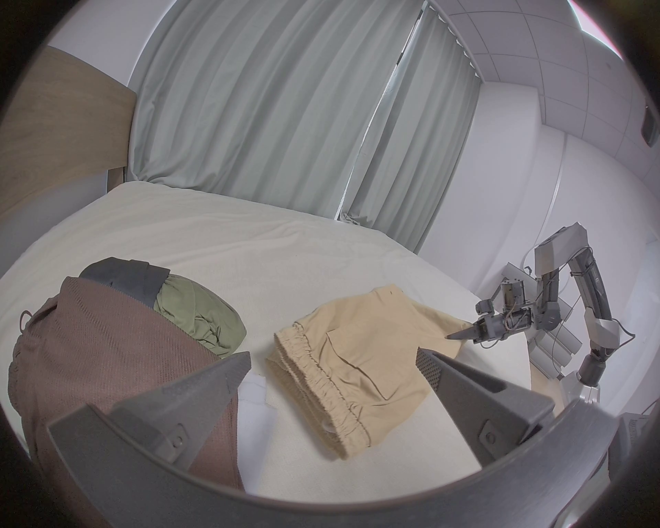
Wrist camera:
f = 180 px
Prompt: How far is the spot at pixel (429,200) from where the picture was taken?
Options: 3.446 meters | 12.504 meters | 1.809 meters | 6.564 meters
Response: 1.809 meters

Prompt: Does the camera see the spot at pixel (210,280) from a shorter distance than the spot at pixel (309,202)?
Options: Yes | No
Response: Yes

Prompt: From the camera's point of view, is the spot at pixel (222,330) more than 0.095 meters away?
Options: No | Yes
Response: Yes

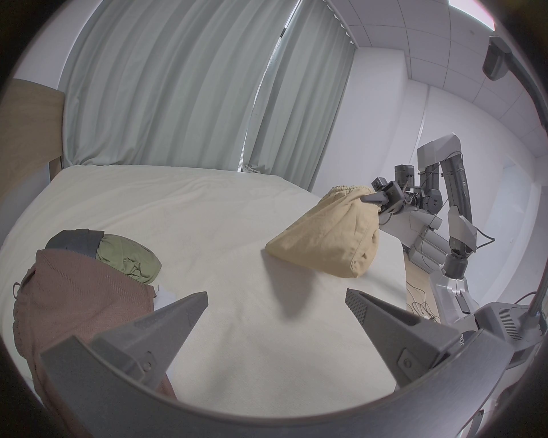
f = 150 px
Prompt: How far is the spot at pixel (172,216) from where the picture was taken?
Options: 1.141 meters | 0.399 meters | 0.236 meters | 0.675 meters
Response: 0.399 meters

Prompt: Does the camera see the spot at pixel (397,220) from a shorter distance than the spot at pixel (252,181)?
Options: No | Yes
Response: No

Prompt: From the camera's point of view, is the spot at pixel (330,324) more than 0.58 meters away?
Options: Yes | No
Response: No

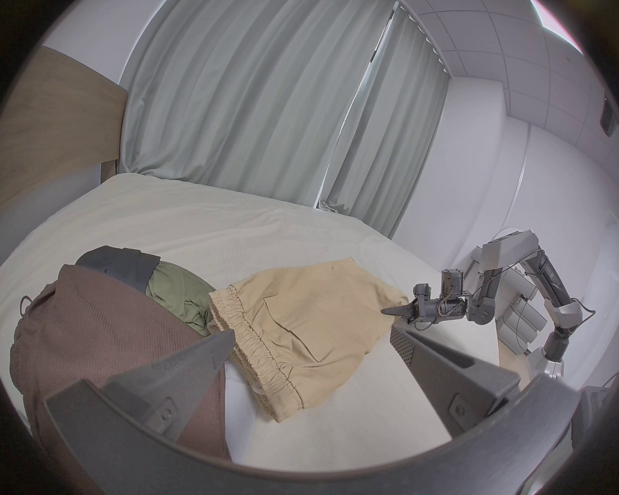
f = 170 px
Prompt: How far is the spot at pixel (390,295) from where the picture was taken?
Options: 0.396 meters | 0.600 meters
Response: 0.396 meters

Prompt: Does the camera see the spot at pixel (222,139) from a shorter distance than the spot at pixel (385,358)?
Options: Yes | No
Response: No

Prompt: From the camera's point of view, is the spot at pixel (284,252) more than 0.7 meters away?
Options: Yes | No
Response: No

